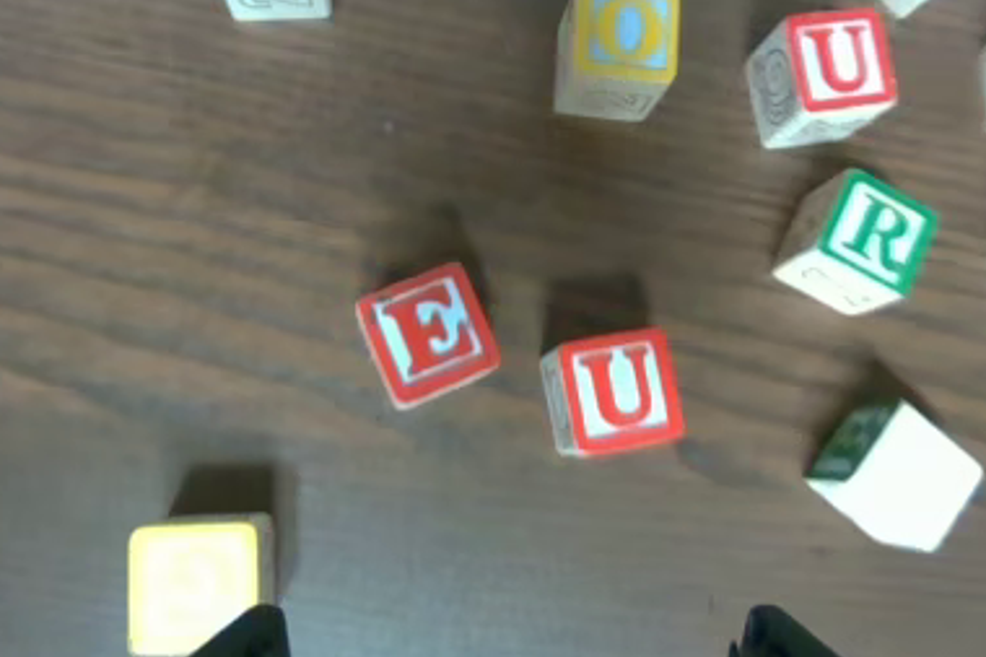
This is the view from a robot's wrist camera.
Seen from the camera, is the motion right or left when the hand shifts sideways from where the yellow-faced cube at <203, 559> is to where the pale block at <896, 473> is? Answer: Right.
Which side should I shove the yellow-faced cube at <203, 559> from, right or left, so it slides out of the frame across the closer side edge? Answer: Right.
Suppose the pale block at <896, 473> and a cup placed at the exact middle of the image trade positions. Which way does the pale block at <896, 473> travel, right or left? Answer: Left.
